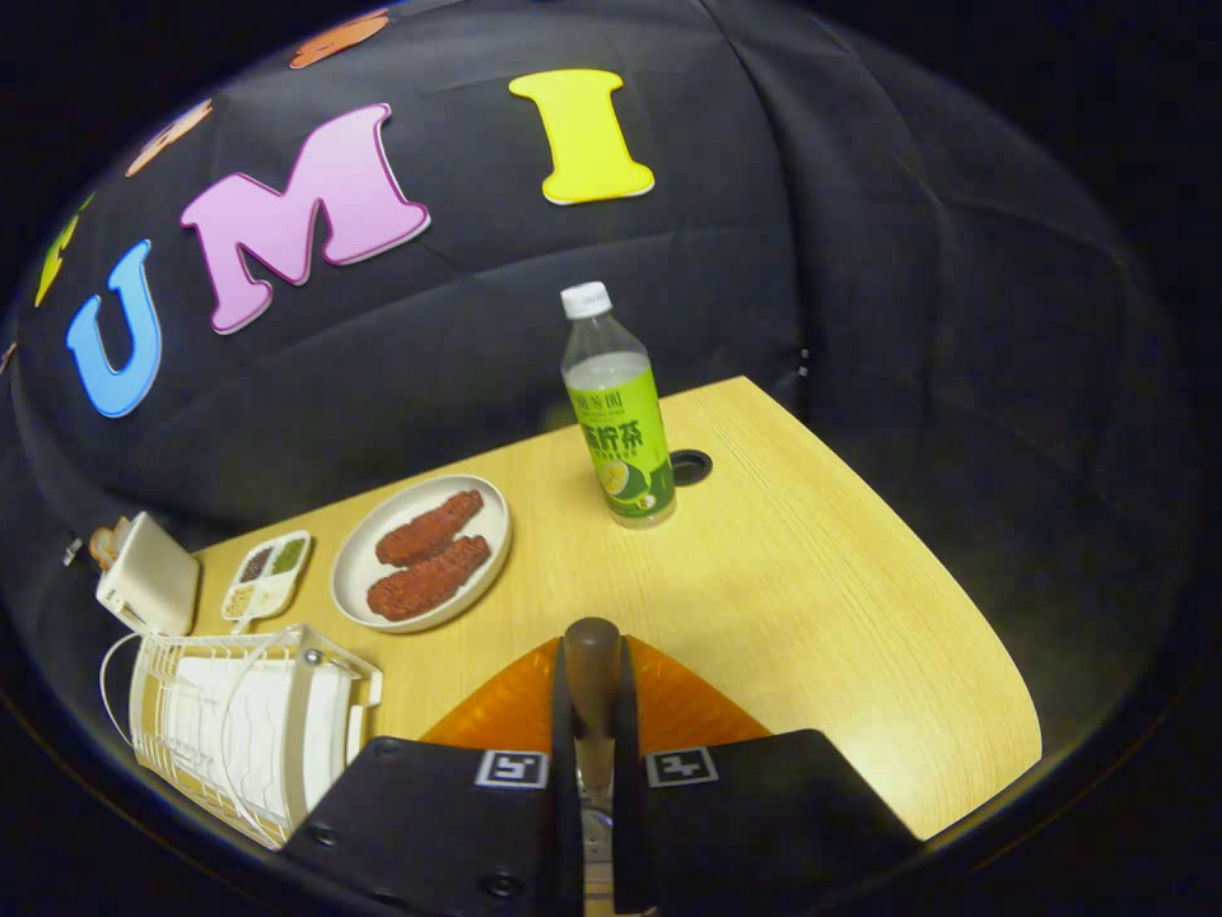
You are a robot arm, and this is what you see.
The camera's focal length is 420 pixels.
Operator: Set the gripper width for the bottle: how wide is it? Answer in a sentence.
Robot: I'd say 54 mm.
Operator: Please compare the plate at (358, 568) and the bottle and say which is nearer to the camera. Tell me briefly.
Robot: The bottle, by the look of it.
